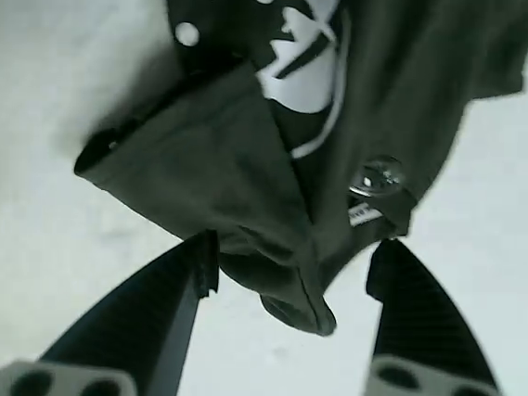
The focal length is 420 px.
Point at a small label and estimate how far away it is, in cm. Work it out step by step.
Position in the image: (361, 213)
Endpoints: (350, 218), (374, 209)
Apparent span = sqrt((374 - 350)^2 + (218 - 209)^2) = 26 px
True span: about 1.6 cm
Depth = focal length * true span / apparent span = 420 * 1.6 / 26 = 25.8 cm
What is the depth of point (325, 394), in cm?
32.6
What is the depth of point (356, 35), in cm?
20.0
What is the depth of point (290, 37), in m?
0.20
